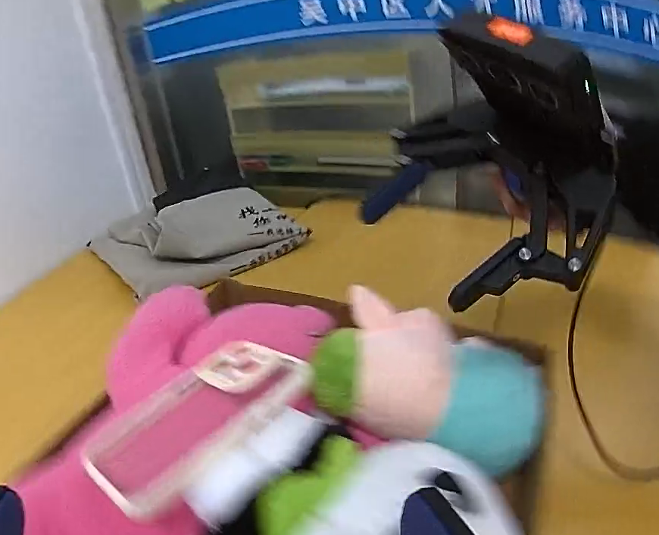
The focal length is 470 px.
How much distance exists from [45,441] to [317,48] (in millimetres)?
819

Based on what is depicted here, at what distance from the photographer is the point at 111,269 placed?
76.4 centimetres

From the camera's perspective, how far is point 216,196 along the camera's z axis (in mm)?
855

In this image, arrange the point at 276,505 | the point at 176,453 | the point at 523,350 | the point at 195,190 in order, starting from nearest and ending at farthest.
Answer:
the point at 276,505 → the point at 176,453 → the point at 523,350 → the point at 195,190

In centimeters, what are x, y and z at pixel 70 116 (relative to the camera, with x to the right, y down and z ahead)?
(-51.3, -34.0, 83.0)

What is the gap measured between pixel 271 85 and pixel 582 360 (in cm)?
77.1

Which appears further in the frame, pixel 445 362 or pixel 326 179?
pixel 326 179

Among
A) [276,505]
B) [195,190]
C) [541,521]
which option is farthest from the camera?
[195,190]

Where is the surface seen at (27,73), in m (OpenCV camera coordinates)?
(-0.549, -0.416, 0.717)

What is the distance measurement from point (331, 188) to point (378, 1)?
415mm

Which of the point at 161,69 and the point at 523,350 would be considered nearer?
the point at 523,350

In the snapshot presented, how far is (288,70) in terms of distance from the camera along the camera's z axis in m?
0.897

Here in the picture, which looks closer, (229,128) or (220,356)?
(220,356)

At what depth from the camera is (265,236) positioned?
2.443 feet

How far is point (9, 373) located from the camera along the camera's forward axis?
505 mm

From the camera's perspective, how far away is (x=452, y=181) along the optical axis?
891mm

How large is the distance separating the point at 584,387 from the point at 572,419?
5.5cm

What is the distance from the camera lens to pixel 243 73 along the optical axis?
3.053ft

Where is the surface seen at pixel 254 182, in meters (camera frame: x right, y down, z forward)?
(-0.165, -0.198, 1.056)

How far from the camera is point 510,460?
29.6 cm

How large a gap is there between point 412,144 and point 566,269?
0.134 meters

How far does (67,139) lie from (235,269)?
493 mm

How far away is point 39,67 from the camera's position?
73.9cm
